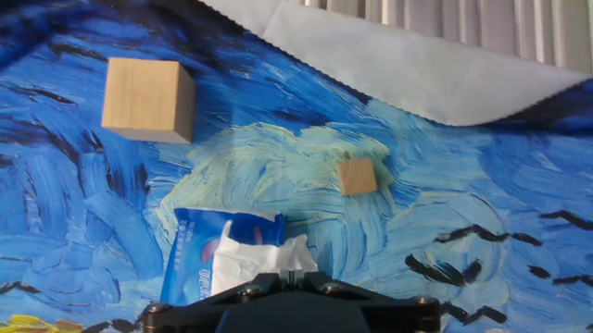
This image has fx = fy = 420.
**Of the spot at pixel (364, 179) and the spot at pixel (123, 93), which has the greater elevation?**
the spot at pixel (123, 93)

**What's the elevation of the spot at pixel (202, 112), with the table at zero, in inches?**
0.0 in

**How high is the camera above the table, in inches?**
15.4 in

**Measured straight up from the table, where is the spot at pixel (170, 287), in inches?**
1.7 in

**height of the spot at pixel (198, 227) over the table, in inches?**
1.8 in

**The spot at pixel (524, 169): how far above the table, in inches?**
0.0 in

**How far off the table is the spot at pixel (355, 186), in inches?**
1.1 in

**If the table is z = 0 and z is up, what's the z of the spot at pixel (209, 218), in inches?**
1.6 in

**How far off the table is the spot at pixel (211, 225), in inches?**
1.7 in

